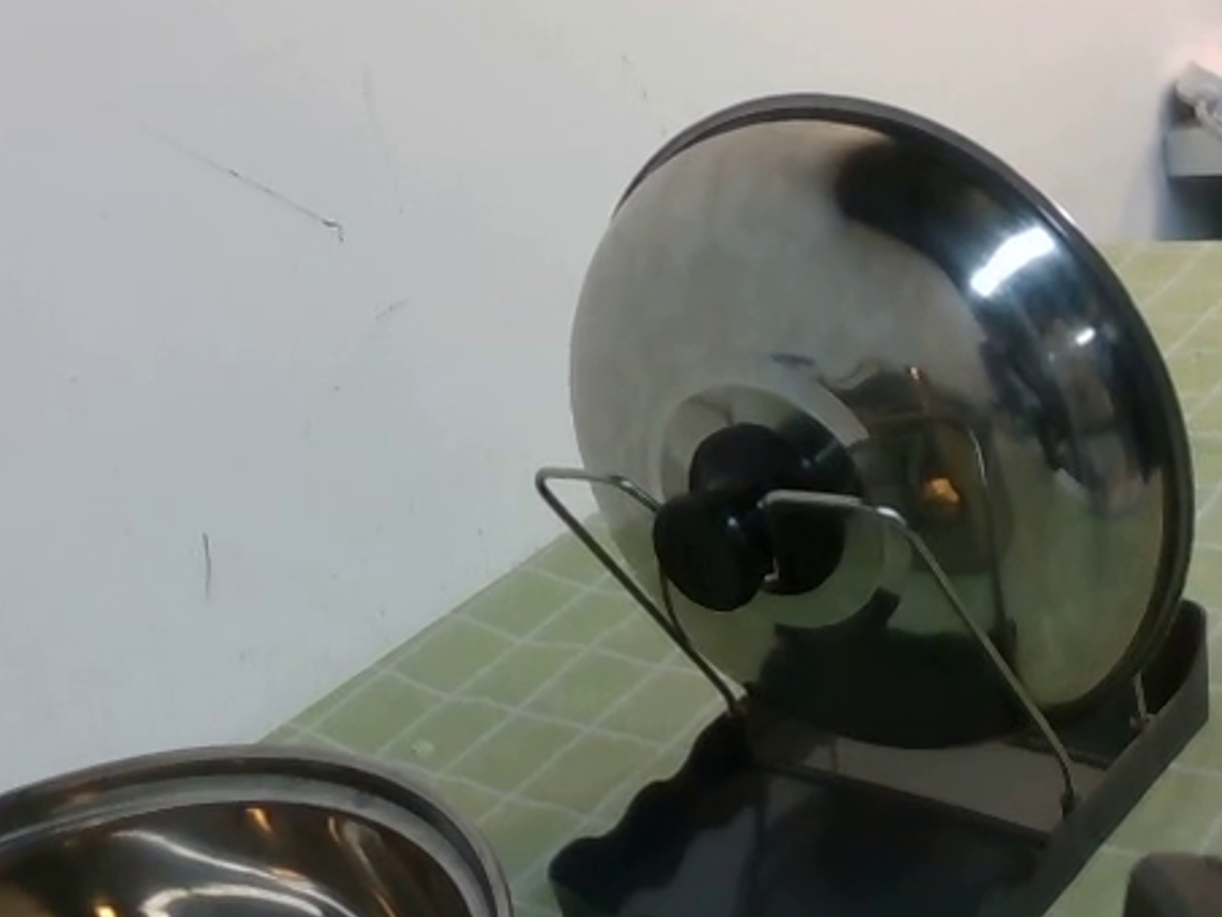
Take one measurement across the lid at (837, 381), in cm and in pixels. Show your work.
True size ≈ 21.3 cm
Endpoints: (649, 166), (1107, 689)
Apparent size = √((1107 - 649)² + (689 - 166)²) = 695 px
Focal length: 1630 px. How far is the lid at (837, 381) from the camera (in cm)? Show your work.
Distance from the camera = focal length · true size / apparent size = 1630 · 21.3 / 695 = 50.0 cm
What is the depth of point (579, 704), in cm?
69.4
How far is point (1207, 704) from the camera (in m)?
0.575
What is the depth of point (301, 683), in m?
0.740
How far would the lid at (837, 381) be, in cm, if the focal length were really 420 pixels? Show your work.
Distance from the camera = focal length · true size / apparent size = 420 · 21.3 / 695 = 12.9 cm
